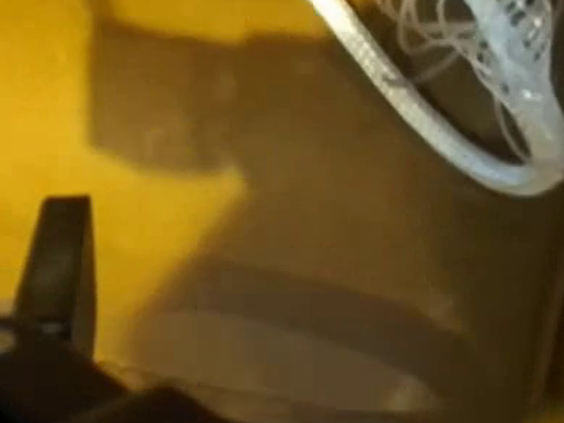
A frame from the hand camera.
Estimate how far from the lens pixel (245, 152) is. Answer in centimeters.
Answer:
25.6
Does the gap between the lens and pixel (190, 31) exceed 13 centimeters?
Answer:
yes
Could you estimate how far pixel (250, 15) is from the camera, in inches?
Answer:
9.7
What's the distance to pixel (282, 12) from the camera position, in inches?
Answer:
9.6
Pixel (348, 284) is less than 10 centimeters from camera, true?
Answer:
no
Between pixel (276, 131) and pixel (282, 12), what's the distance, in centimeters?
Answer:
2.9
